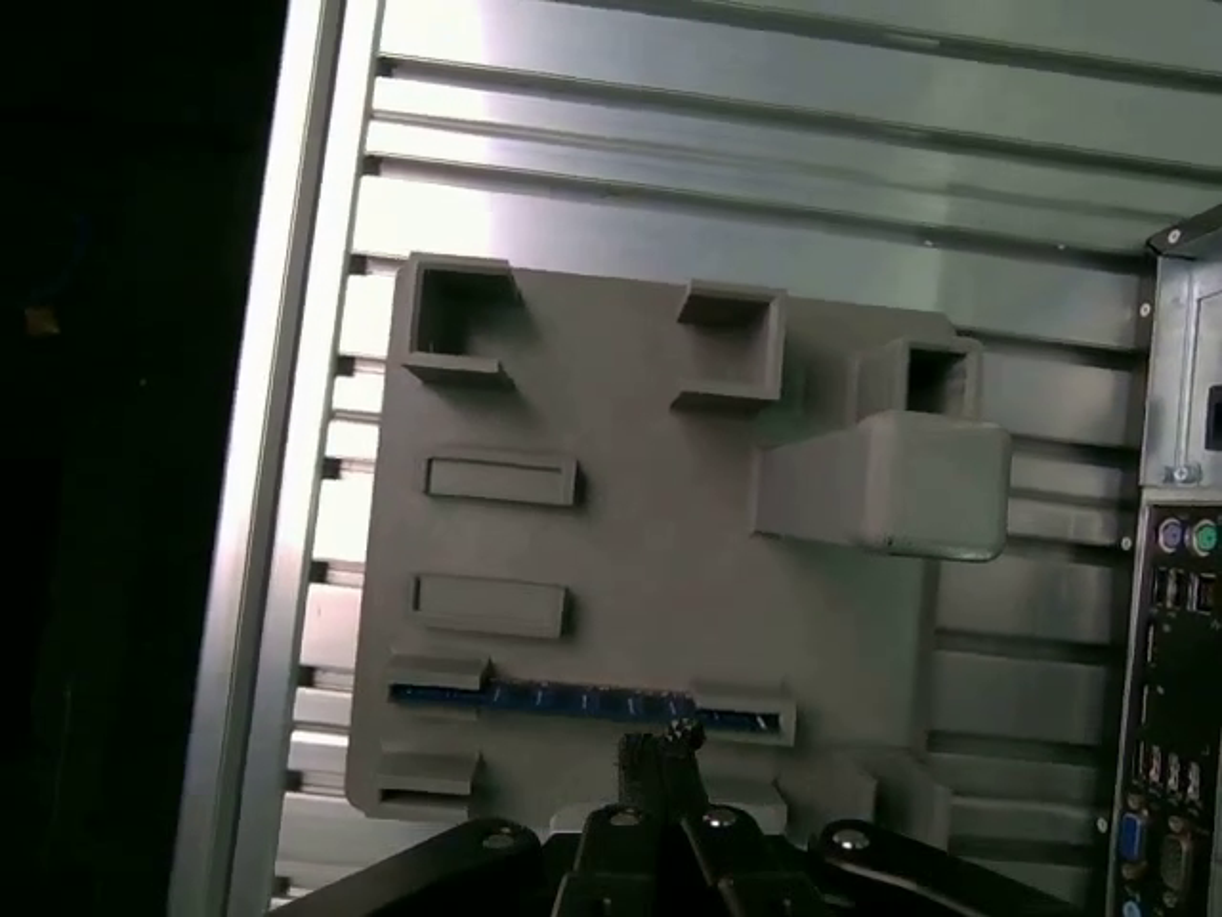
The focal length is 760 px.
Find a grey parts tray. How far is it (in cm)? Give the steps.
Pixel: (608, 549)
Opposite edges: (371, 532), (924, 588)
Size in the image = √((924 - 371)² + (588 - 532)²) = 556 px
True size ≈ 21.1 cm
Depth = focal length · true size / size in the image = 760 · 21.1 / 556 = 28.8 cm
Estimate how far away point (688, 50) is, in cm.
29.9
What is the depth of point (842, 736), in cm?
28.5
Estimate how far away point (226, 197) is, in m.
1.066
